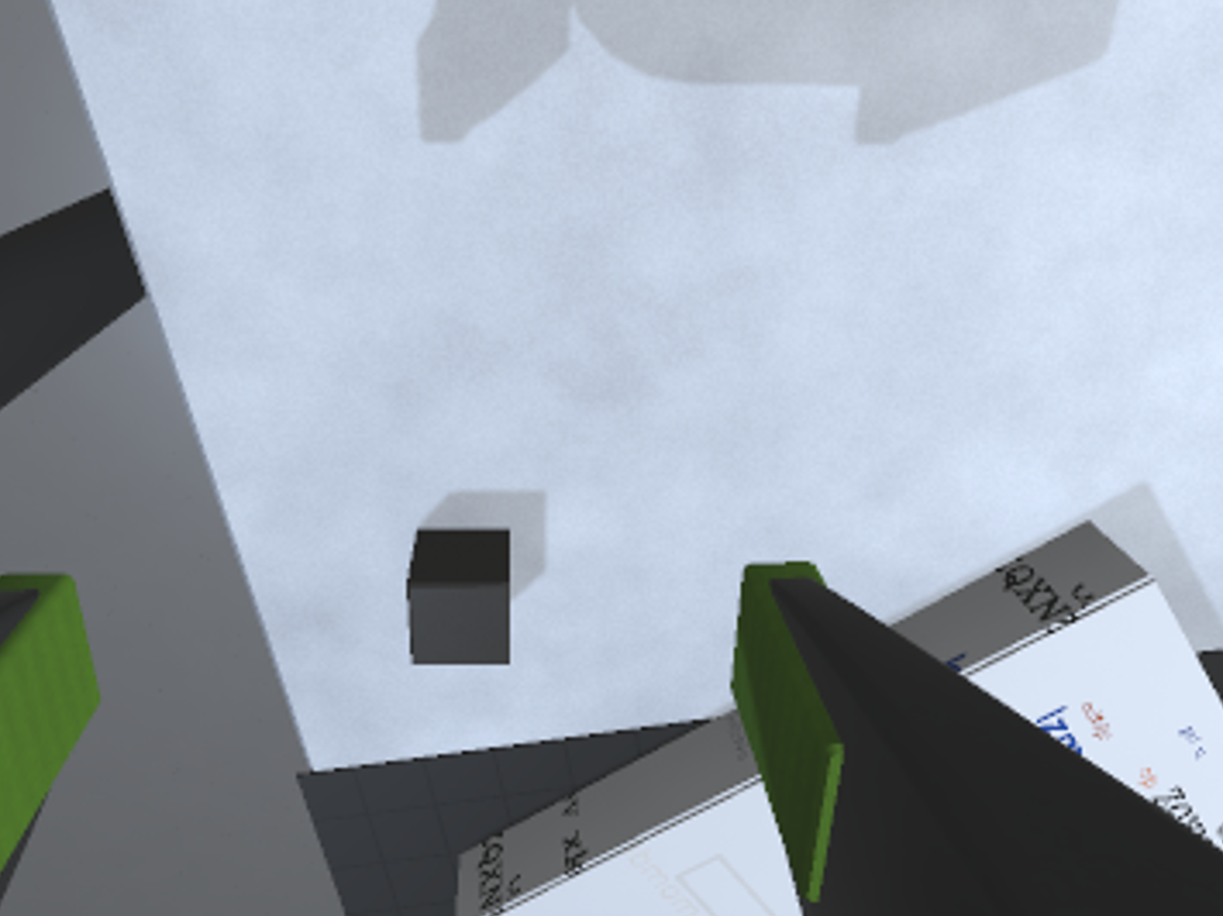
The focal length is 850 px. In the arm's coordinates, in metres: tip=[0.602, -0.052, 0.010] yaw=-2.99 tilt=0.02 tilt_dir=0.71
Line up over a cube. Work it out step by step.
Cube: at (459, 597)
Going straight down, the gripper lands at: (463, 332)
Gap right in the picture ≈ -0.001 m
Gap up in the picture ≈ -0.049 m
Picture right, in the arm's axes = (cos(yaw), sin(yaw)) = (cos(-2.99), sin(-2.99)) = (-0.989, -0.151)
Picture up, in the arm's axes = (-sin(yaw), cos(yaw)) = (0.151, -0.989)
Move = gap right × picture right + gap up × picture up = -0.001 × (-0.989, -0.151) + (-0.049) × (0.151, -0.989) = (-0.006, 0.049) m
Goal = tip + move = (0.602, -0.052) + (-0.006, 0.049) = (0.596, -0.003) m
Length of the move = √((-0.006)² + 0.049²) = 0.049 m
Lined up already (within 0.02 m)? 0.049 ≥ 0.02, so no
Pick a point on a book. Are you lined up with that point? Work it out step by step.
Book: at (707, 852)
Going straight down, the gripper lands at: (463, 332)
Gap right in the picture ≈ 0.055 m
Gap up in the picture ≈ -0.123 m
Picture right, in the arm's axes = (cos(yaw), sin(yaw)) = (cos(-2.99), sin(-2.99)) = (-0.989, -0.151)
Picture up, in the arm's axes = (-sin(yaw), cos(yaw)) = (0.151, -0.989)
Move = gap right × picture right + gap up × picture up = 0.055 × (-0.989, -0.151) + (-0.123) × (0.151, -0.989) = (-0.073, 0.113) m
Goal = tip + move = (0.602, -0.052) + (-0.073, 0.113) = (0.529, 0.061) m
Length of the move = √((-0.073)² + 0.113²) = 0.135 m
Lined up (within 0.02 m)? 0.135 ≥ 0.02, so no
